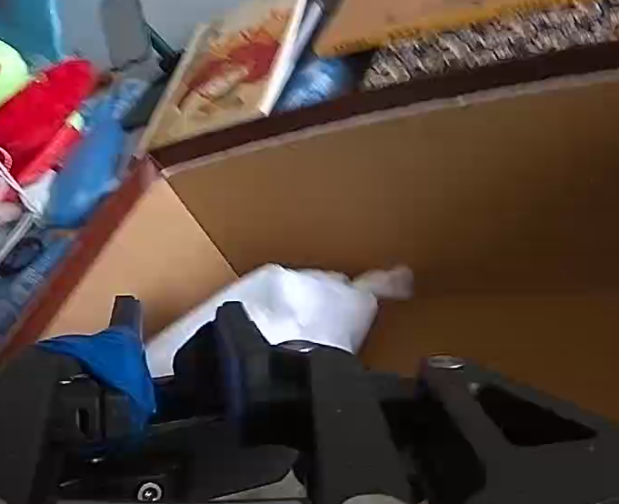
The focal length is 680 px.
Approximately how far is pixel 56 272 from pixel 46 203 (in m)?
0.368

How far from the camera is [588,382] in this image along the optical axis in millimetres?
244

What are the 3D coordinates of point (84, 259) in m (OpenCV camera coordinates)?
(-0.097, 0.005, 0.284)

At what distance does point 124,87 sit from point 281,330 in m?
0.608

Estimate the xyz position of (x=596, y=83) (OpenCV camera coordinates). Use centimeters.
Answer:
(9.8, -5.2, 20.7)

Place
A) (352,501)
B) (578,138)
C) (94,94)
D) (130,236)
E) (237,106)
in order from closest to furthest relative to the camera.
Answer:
(352,501), (578,138), (130,236), (237,106), (94,94)

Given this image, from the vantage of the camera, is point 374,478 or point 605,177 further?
point 605,177

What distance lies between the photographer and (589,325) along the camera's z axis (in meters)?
0.260

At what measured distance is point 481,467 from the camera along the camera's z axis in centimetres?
6.9

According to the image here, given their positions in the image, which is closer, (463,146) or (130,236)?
(463,146)

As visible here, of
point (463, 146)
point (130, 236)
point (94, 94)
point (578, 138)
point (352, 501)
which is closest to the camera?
point (352, 501)

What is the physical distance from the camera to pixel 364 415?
80mm

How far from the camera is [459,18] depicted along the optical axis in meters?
0.477

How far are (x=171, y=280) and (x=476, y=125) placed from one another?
6.49 inches

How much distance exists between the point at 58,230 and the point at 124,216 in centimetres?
31.5

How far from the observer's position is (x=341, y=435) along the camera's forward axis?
0.074 m

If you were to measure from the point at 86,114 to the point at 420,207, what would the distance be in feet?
1.881

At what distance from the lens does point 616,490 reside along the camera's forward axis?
0.063 m

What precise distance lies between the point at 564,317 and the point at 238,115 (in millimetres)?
336

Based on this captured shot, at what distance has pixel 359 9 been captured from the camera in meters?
0.567

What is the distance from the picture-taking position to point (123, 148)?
0.659 m

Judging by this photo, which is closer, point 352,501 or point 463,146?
point 352,501

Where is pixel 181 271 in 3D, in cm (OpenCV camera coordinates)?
(-6.3, 1.0, 33.0)
